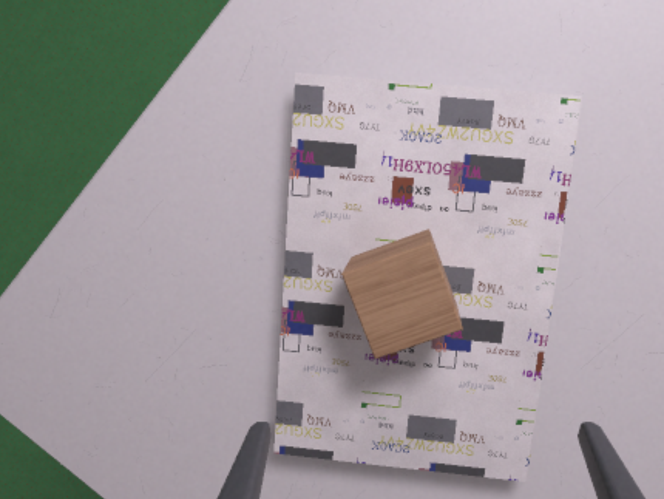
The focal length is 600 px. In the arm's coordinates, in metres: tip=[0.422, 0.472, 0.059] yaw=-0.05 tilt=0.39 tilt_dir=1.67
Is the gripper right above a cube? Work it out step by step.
Cube: pixel (402, 294)
Going straight down, the gripper lands at: (421, 281)
Gap right in the picture ≈ -0.009 m
Gap up in the picture ≈ -0.006 m
Picture right, in the arm's axes = (cos(yaw), sin(yaw)) = (cos(-0.05), sin(-0.05)) = (0.999, -0.050)
Picture up, in the arm's axes = (-sin(yaw), cos(yaw)) = (0.050, 0.999)
Move = gap right × picture right + gap up × picture up = -0.009 × (0.999, -0.050) + (-0.006) × (0.050, 0.999) = (-0.009, -0.006) m
Target = tip + move = (0.422, 0.472) + (-0.009, -0.006) = (0.413, 0.466) m
Length of the move = √((-0.009)² + (-0.006)²) = 0.011 m
Lined up (within 0.02 m)? 0.011 < 0.02, so yes
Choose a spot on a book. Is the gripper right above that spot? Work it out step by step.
Book: pixel (487, 247)
Going straight down, the gripper lands at: (421, 281)
Gap right in the picture ≈ 0.037 m
Gap up in the picture ≈ 0.009 m
Picture right, in the arm's axes = (cos(yaw), sin(yaw)) = (cos(-0.05), sin(-0.05)) = (0.999, -0.050)
Picture up, in the arm's axes = (-sin(yaw), cos(yaw)) = (0.050, 0.999)
Move = gap right × picture right + gap up × picture up = 0.037 × (0.999, -0.050) + 0.009 × (0.050, 0.999) = (0.037, 0.007) m
Target = tip + move = (0.422, 0.472) + (0.037, 0.007) = (0.459, 0.479) m
Length of the move = √(0.037² + 0.007²) = 0.038 m
Lined up (within 0.02 m)? 0.038 ≥ 0.02, so no
